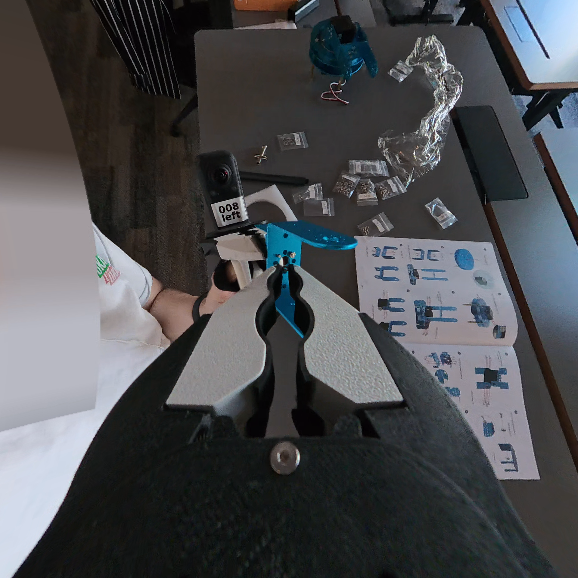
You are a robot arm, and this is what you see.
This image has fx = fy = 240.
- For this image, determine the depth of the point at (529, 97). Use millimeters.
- 1980 millimetres
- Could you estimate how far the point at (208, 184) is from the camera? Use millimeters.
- 271 millimetres
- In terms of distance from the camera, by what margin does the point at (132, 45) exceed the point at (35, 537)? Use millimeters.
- 964 millimetres
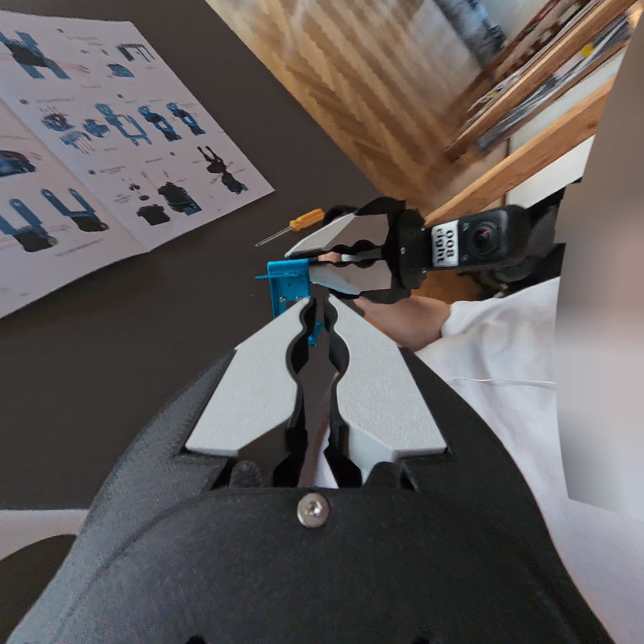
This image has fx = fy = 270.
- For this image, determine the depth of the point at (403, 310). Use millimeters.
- 374 millimetres
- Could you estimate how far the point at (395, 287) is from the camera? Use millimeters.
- 246 millimetres
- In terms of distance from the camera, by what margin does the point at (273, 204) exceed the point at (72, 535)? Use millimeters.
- 207 millimetres
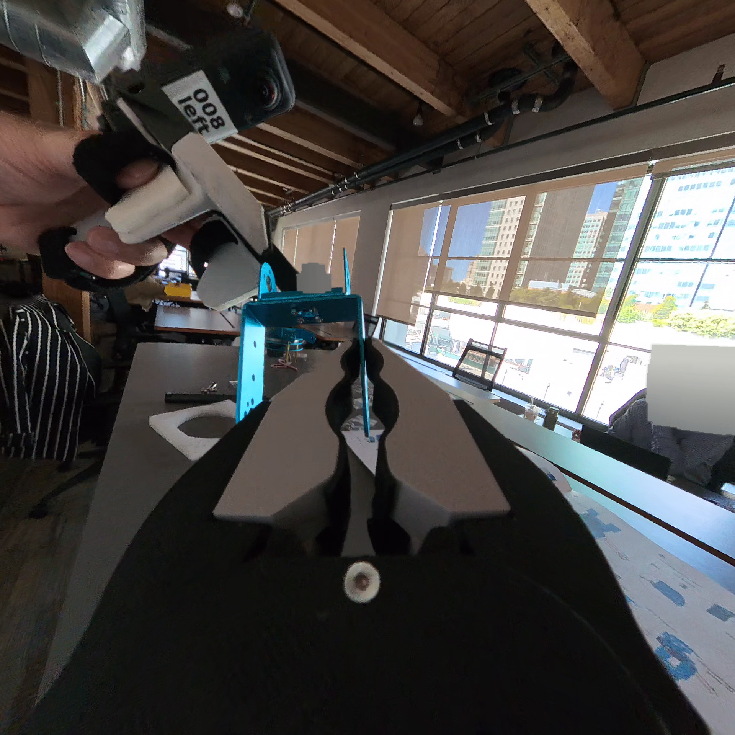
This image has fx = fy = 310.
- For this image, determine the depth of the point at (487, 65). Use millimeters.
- 2829 millimetres
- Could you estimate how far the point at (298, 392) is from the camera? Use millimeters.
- 99 millimetres
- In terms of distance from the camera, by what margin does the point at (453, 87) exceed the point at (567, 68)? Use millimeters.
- 458 millimetres
